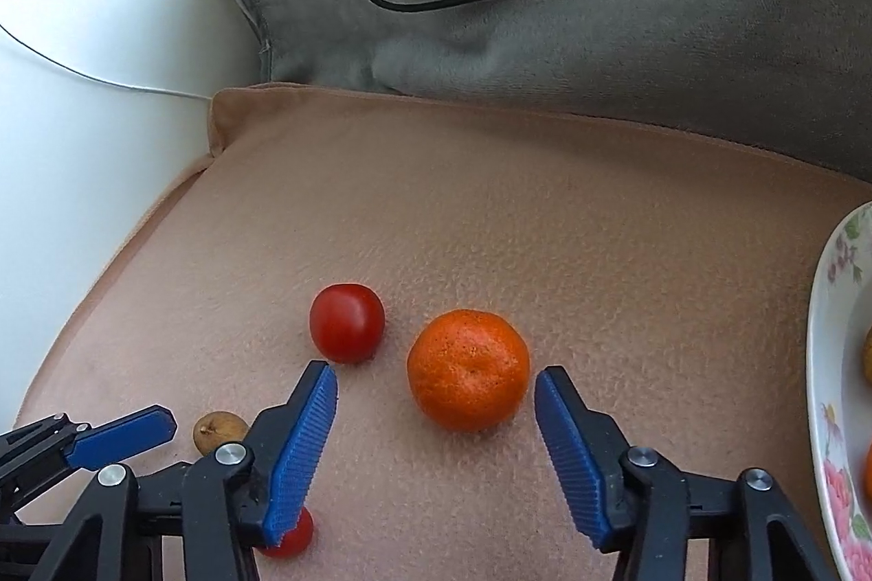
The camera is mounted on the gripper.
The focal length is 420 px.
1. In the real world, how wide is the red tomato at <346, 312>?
3.1 centimetres
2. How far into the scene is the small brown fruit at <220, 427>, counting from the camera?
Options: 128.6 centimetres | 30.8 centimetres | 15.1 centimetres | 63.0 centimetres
15.1 centimetres
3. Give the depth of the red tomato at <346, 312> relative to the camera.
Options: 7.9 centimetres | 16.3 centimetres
16.3 centimetres
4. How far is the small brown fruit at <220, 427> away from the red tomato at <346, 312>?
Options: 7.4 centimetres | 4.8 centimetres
7.4 centimetres
